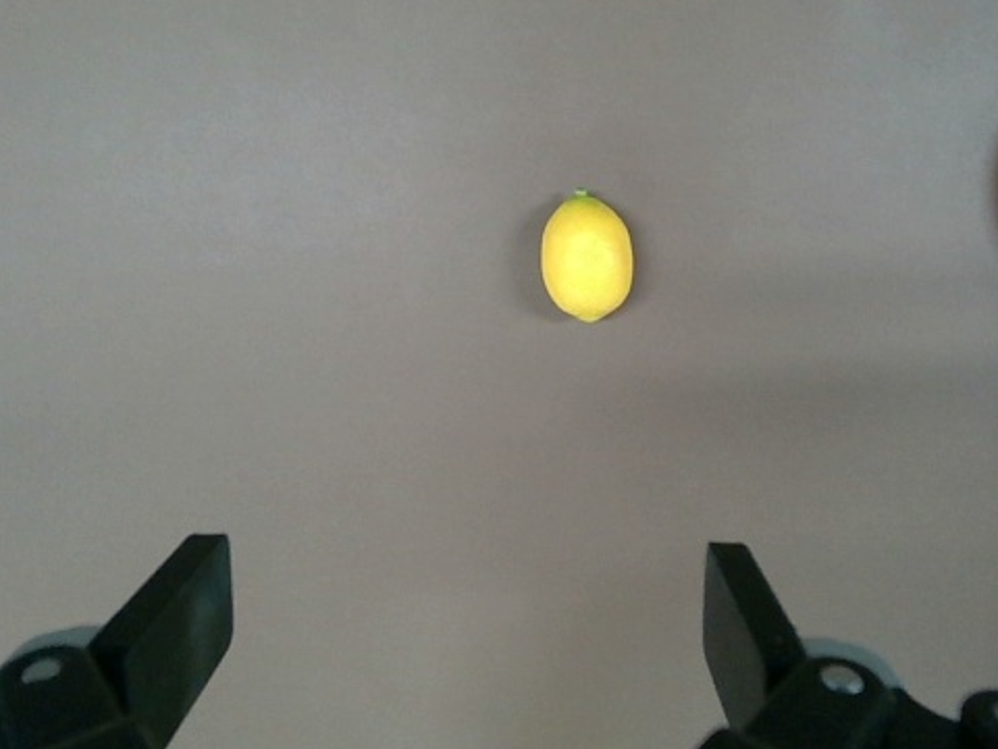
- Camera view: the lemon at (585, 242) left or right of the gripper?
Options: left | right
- right
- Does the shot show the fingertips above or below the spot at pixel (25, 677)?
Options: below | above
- above
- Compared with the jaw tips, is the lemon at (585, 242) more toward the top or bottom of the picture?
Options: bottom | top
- top
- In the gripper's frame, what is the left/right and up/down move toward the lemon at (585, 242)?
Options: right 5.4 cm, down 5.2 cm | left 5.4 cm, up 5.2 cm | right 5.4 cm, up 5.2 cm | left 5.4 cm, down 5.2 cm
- right 5.4 cm, up 5.2 cm
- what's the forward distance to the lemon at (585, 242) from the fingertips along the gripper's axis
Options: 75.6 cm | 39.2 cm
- 39.2 cm
